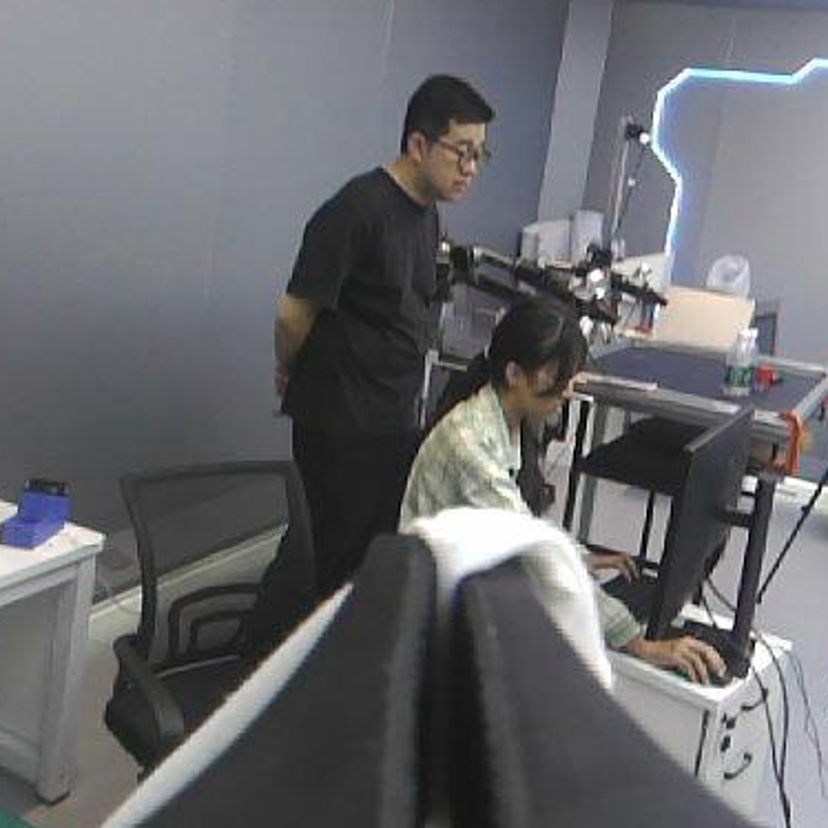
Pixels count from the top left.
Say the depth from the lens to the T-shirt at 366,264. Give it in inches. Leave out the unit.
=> 87.0
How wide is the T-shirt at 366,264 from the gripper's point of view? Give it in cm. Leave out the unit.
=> 28.1
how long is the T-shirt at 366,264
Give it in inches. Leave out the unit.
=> 20.9
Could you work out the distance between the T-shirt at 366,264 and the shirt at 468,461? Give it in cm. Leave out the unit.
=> 48.4
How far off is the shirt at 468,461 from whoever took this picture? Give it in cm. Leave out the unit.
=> 196.6
